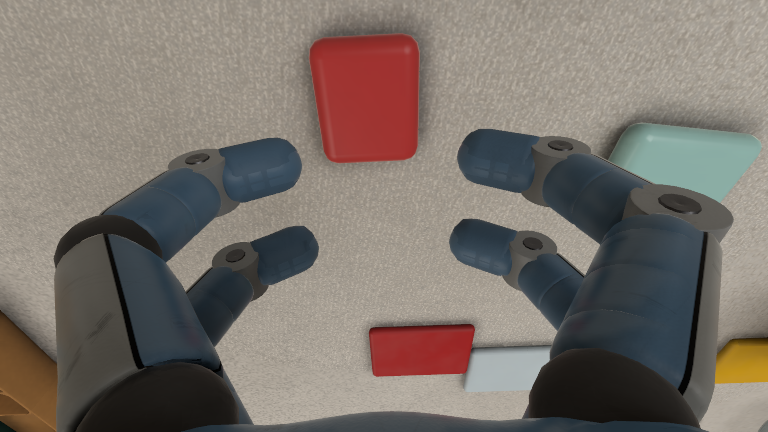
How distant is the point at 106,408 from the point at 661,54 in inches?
13.28

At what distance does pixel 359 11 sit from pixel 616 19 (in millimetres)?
174

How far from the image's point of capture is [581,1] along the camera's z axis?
0.728ft

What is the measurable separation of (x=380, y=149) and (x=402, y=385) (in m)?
0.39

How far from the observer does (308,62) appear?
0.24 metres

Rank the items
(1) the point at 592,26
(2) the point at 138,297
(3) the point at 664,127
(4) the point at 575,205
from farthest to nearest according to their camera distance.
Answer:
(3) the point at 664,127, (1) the point at 592,26, (4) the point at 575,205, (2) the point at 138,297

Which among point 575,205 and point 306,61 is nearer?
point 575,205

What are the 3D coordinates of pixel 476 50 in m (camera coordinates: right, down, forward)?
(0.065, -0.117, 0.238)

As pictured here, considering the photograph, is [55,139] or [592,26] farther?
[55,139]

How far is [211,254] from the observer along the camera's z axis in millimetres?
343

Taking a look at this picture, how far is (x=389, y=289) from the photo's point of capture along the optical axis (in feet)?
1.24

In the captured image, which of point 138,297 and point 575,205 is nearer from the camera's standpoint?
point 138,297

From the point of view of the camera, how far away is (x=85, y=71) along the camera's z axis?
24.1cm

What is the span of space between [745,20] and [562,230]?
193 mm

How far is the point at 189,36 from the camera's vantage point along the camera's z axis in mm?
230

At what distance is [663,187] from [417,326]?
364mm

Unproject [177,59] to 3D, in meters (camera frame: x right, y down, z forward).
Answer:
(-0.146, -0.111, 0.238)

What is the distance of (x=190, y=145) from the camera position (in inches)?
10.83

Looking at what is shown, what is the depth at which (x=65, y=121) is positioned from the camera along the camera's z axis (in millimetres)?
262

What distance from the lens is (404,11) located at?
224 mm

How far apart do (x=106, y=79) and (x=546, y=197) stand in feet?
1.00

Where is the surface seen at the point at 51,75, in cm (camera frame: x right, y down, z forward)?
(-23.9, -10.1, 24.3)

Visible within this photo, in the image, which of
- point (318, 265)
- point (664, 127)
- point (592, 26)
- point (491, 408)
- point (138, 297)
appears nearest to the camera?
point (138, 297)
